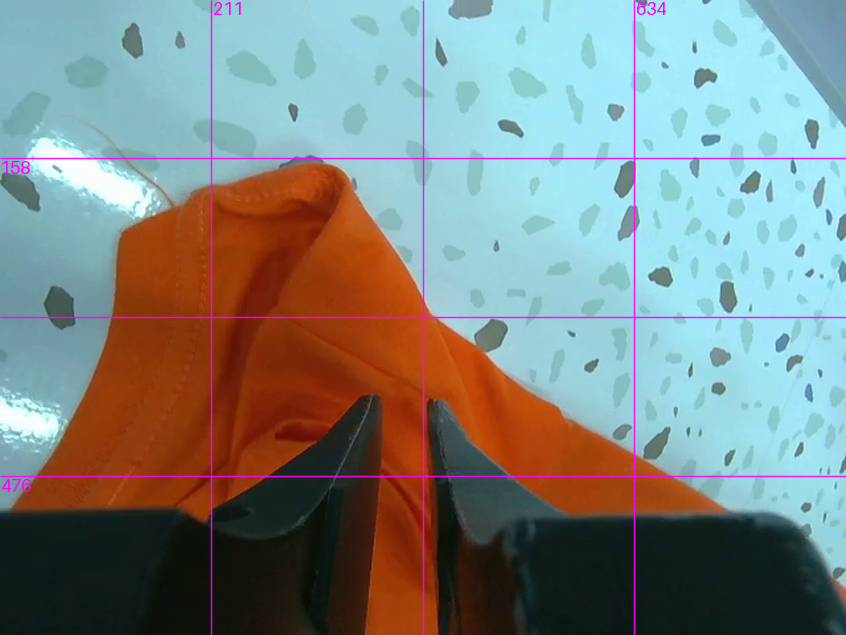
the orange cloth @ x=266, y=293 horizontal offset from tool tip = Left: 51 mm
